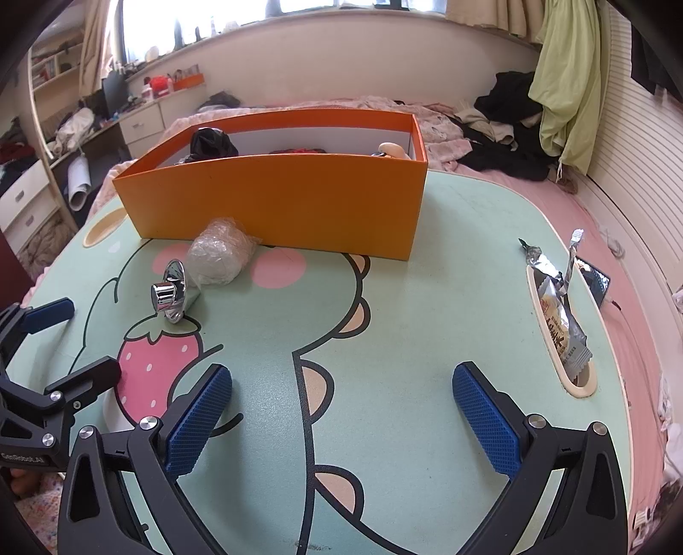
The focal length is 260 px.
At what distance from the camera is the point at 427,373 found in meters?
0.115

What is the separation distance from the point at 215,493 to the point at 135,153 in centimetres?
172.6

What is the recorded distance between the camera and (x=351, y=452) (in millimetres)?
93

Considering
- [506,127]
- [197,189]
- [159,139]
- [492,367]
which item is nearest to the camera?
[492,367]

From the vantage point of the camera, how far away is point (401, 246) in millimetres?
158

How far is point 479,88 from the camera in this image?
87.9 cm

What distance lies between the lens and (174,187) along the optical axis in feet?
0.469

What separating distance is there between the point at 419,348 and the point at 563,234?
66.9 cm

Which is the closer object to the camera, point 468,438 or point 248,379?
point 468,438

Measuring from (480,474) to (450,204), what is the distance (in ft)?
0.681

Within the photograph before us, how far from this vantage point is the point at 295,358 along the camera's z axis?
12.2cm

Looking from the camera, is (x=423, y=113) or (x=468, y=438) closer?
(x=468, y=438)

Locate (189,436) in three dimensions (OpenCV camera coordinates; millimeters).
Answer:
(-50, 49, 67)

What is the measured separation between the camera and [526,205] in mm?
220

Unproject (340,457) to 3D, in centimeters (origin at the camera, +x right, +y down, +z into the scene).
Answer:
(0.0, 6.7, 9.1)

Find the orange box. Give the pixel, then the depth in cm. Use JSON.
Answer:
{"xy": [278, 209], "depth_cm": 15.0}

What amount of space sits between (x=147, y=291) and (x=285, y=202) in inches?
4.67

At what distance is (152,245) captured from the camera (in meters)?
0.187
